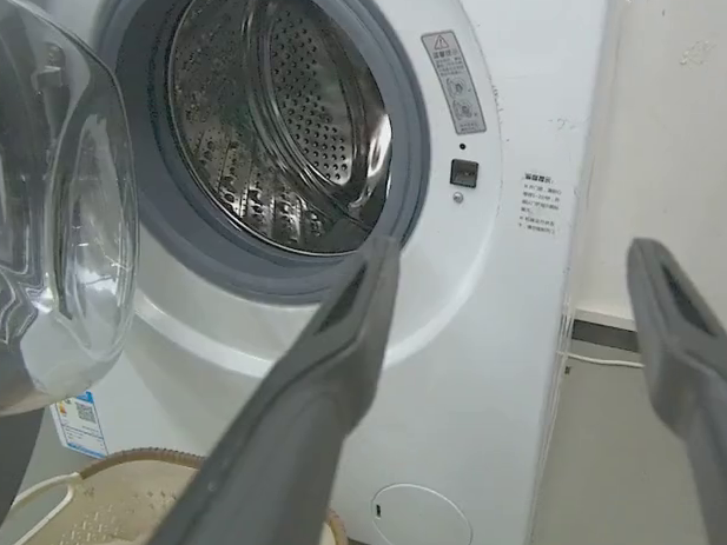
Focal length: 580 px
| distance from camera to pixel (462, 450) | 568 mm. |
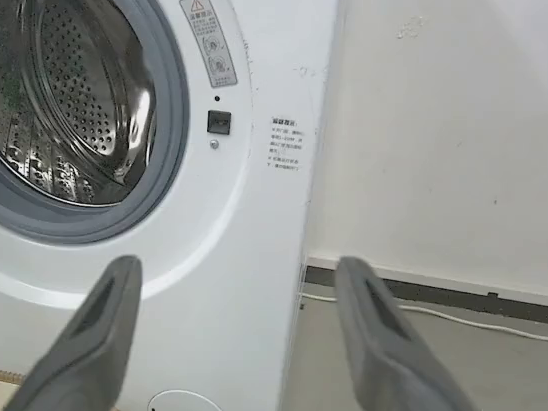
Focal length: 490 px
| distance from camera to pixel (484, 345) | 983 mm. |
